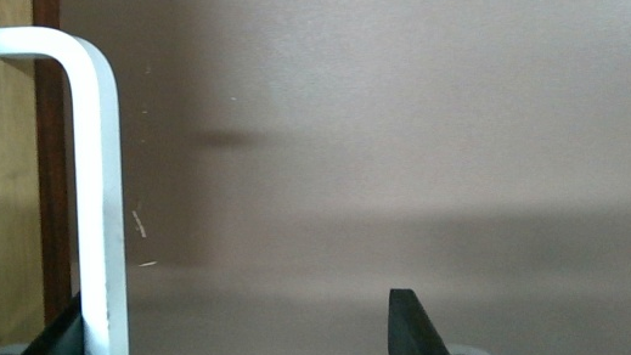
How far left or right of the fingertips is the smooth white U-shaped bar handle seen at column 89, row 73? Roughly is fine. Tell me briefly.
Roughly 4 centimeters to the left.

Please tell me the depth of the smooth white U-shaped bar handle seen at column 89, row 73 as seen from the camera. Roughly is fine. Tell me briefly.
Maybe 12 centimeters.

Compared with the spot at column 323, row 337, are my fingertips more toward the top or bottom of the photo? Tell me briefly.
The fingertips are closer to the top edge than the spot at column 323, row 337.

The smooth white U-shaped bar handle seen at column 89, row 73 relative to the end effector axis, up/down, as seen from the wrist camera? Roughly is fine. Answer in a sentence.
Nudge it 8 centimeters up.

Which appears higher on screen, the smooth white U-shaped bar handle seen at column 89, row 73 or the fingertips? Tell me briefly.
In the image, the smooth white U-shaped bar handle seen at column 89, row 73 appears higher than the fingertips.

